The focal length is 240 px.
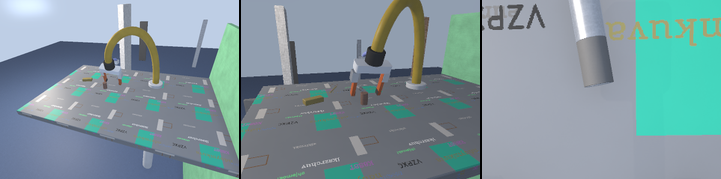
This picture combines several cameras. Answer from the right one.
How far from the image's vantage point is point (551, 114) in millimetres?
120

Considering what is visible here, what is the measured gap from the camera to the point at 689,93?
0.122 meters

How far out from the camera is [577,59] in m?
0.121

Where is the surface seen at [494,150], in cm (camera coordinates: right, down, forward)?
(-5.7, 3.2, 11.8)

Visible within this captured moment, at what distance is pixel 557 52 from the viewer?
0.120m

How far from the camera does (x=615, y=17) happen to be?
0.122 m

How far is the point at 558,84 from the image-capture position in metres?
0.120

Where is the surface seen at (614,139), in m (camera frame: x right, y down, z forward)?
(0.006, 0.025, 0.120)

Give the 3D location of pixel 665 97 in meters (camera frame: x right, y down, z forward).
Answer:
(0.032, 0.004, 0.122)

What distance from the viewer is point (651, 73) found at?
122 mm

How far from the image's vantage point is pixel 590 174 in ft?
0.392

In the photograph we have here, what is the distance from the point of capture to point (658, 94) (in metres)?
0.122

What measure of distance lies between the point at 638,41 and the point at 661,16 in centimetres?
1.6
